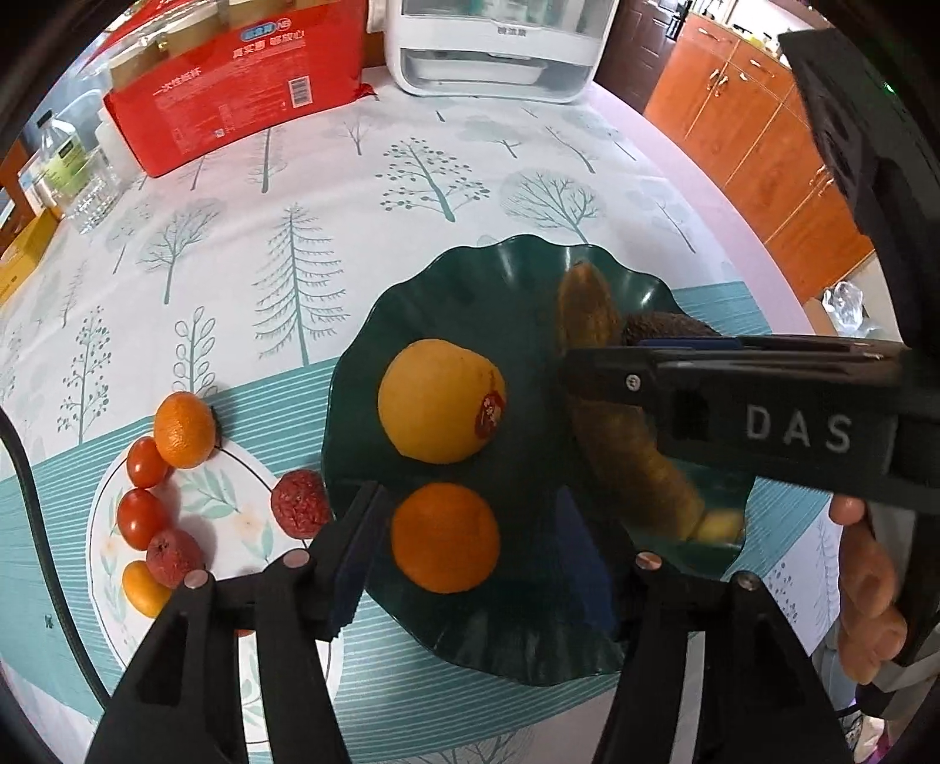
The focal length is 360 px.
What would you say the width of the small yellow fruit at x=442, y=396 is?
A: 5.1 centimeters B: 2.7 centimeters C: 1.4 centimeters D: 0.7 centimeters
A
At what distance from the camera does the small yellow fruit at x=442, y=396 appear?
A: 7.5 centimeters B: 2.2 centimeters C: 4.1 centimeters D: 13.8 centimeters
D
